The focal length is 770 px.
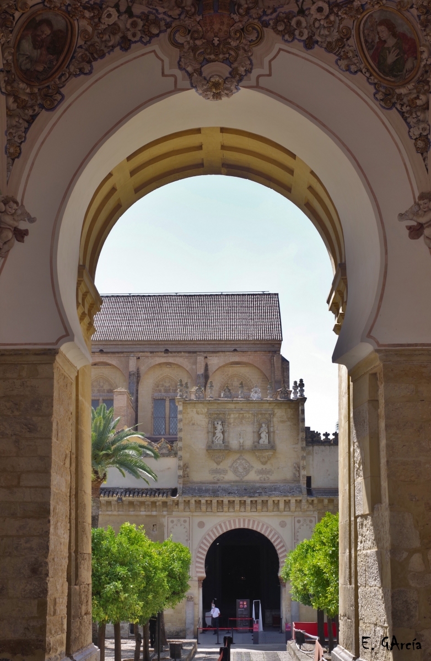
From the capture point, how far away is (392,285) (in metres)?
6.51

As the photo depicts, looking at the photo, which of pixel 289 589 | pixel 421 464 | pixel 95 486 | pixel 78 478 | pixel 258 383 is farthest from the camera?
pixel 258 383

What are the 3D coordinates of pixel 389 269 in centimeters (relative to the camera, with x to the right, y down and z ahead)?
(149, -52, 654)

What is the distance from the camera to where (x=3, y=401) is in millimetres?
6184

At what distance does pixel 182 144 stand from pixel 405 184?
2802mm

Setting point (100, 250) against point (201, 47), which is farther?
point (100, 250)

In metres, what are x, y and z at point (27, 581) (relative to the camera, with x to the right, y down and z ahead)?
(-1.42, 1.91, 5.82)

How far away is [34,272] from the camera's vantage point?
6535mm

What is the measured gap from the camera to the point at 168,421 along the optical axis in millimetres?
39812

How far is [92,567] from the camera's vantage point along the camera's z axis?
53.4 feet

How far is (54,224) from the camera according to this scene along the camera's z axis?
261 inches

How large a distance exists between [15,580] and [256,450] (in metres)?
26.4

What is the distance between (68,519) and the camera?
6816mm

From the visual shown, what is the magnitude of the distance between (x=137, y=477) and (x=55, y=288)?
19.9 metres

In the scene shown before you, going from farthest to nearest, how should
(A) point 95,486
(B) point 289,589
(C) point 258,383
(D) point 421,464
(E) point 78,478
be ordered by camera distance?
(C) point 258,383, (B) point 289,589, (A) point 95,486, (E) point 78,478, (D) point 421,464

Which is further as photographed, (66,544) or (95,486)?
(95,486)

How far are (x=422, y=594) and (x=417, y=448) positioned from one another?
110cm

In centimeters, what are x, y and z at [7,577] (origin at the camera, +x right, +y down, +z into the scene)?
(-158, 187, 582)

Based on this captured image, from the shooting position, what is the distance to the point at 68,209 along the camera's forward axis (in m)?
6.78

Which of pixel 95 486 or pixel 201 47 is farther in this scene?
pixel 95 486

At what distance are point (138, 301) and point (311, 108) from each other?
3937 centimetres

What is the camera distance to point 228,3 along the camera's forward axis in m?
6.74

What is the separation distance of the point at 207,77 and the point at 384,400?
3219 mm
